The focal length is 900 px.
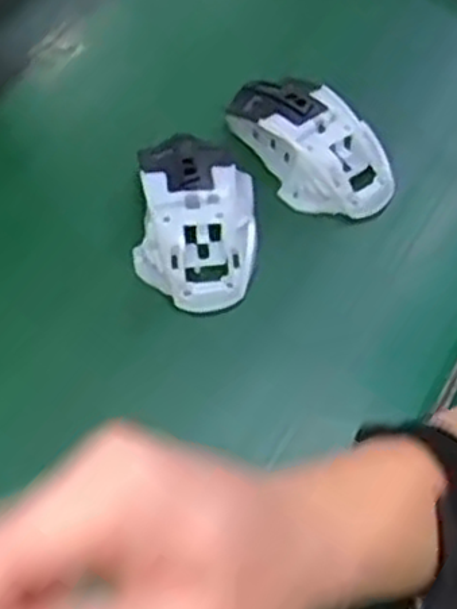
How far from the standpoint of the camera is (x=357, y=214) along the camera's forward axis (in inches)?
20.09

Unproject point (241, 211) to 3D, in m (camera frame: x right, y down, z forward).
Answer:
(0.007, -0.050, 0.484)

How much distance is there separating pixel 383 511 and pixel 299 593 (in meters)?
0.045

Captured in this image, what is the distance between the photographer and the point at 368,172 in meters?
0.517

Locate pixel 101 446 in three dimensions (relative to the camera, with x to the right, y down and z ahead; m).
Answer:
(-0.039, 0.043, 0.283)

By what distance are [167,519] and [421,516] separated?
0.098 m

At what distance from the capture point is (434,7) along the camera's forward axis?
668mm

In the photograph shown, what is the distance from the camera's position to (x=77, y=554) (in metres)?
0.263

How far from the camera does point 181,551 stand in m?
0.272

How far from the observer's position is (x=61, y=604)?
0.848 ft

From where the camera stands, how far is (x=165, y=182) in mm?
484

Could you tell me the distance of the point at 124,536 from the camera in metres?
0.269

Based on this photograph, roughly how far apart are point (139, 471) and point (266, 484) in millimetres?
48

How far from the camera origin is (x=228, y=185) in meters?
0.486

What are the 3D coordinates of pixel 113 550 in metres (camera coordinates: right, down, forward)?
(-0.033, 0.070, 0.267)
